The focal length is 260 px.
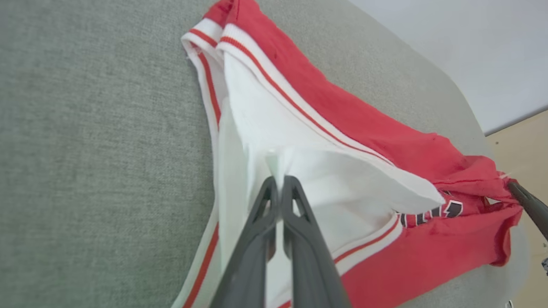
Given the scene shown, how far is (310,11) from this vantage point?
256 millimetres

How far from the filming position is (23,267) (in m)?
0.08

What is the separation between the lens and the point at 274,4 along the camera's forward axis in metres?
0.23

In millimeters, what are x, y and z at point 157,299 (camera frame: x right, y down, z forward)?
(-47, 59, 101)

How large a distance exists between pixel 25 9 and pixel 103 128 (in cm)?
6.4

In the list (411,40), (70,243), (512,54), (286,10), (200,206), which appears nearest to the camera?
(70,243)

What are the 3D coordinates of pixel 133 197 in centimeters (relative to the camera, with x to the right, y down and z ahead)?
(-6.0, 1.8, 10.7)

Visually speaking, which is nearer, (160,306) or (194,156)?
(160,306)

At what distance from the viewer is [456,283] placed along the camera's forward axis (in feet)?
0.84

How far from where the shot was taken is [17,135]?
0.09 meters

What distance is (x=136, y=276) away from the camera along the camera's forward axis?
9.9cm

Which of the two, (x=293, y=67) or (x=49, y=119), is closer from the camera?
(x=49, y=119)

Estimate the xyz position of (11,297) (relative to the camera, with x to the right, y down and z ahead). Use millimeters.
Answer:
(-86, 47, 78)

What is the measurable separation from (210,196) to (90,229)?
1.96 inches

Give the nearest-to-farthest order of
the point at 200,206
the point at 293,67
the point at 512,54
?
the point at 200,206, the point at 293,67, the point at 512,54

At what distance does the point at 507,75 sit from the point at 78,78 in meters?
1.23

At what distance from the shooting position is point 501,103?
1.04 metres

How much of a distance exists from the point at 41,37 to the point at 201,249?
0.12 metres

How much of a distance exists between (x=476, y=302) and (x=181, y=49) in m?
0.38

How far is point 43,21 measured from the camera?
110mm

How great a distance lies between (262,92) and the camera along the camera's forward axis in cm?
15.2

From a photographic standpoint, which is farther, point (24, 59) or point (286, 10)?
point (286, 10)

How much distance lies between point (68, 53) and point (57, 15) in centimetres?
2.1
